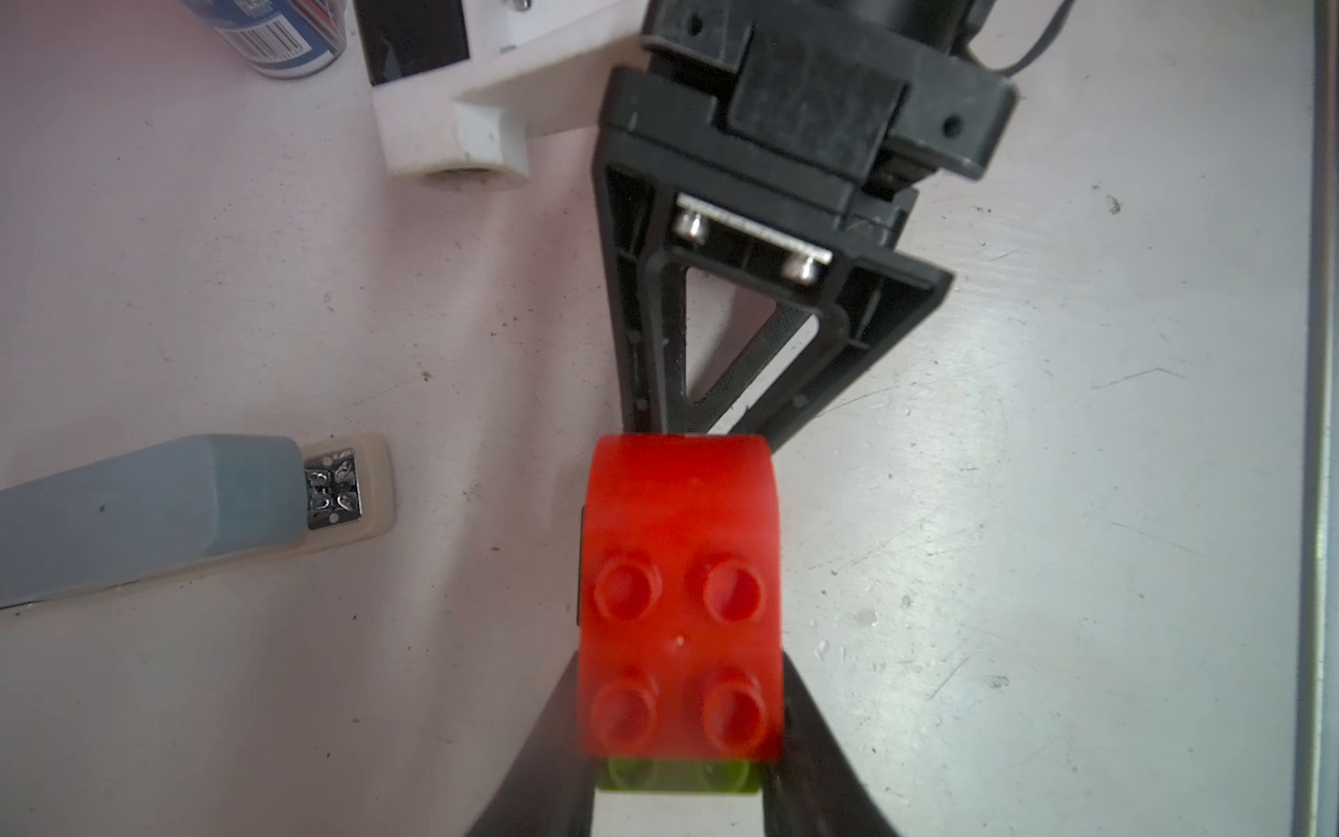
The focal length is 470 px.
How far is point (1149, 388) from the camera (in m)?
0.185
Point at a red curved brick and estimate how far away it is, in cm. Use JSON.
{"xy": [681, 566], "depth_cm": 7.1}
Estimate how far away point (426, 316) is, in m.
0.205
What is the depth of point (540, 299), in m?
0.203
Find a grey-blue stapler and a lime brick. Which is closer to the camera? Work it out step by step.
Grey-blue stapler: at (145, 513), depth ~ 13.4 cm
Lime brick: at (678, 775), depth ~ 7.5 cm
Depths: 7.5 < 13.4
Closer: lime brick
